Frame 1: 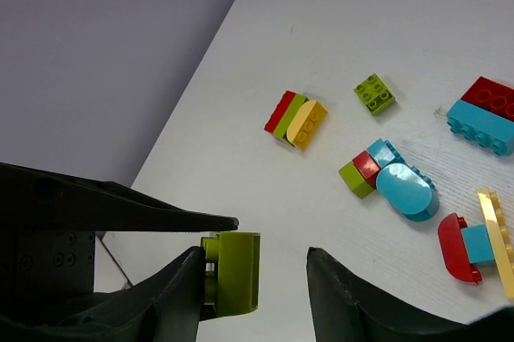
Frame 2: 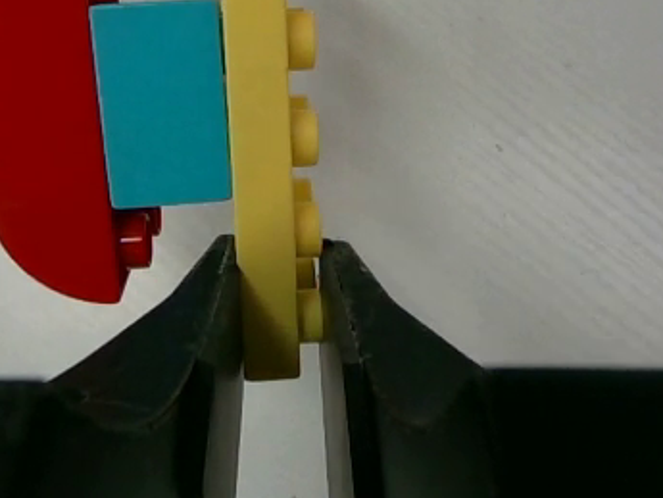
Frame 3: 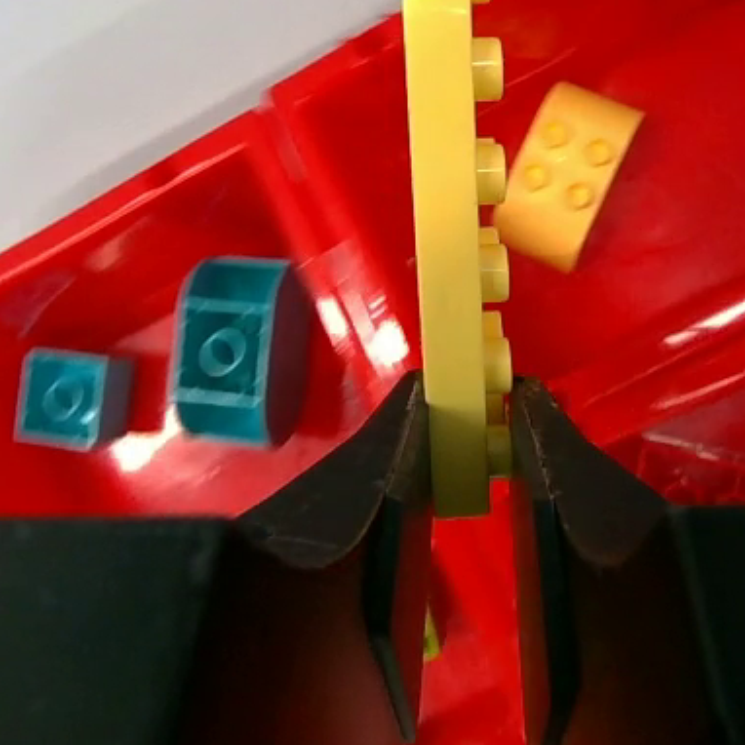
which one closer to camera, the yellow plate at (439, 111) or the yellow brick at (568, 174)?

the yellow plate

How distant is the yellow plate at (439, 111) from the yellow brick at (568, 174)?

0.143 m

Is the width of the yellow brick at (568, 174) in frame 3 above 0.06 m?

no

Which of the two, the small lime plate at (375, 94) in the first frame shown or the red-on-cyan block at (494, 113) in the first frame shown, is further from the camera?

the small lime plate

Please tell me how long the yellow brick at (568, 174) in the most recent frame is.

0.057 m

